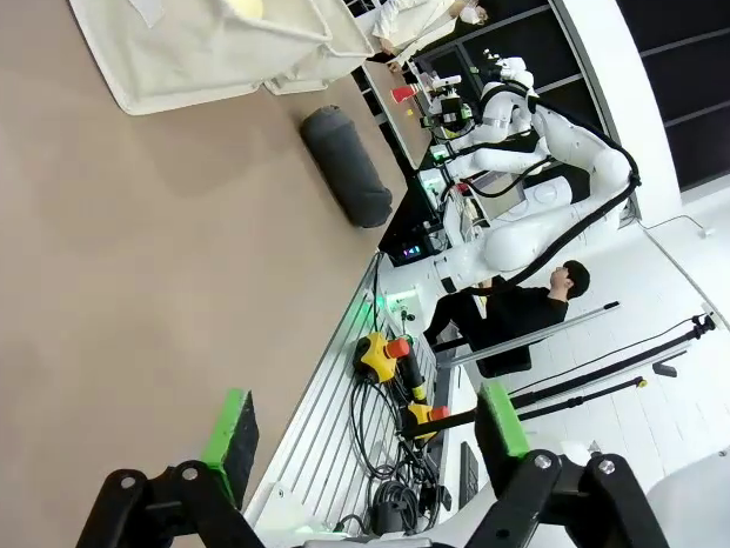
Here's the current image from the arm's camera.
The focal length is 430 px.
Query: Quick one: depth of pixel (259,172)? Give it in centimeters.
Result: Approx. 49.3 centimetres
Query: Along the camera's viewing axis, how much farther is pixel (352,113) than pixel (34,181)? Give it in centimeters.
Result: Approx. 71.1 centimetres
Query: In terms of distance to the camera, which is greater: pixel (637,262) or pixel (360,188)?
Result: Pixel (637,262)
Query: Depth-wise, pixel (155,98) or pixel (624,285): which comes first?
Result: Pixel (155,98)
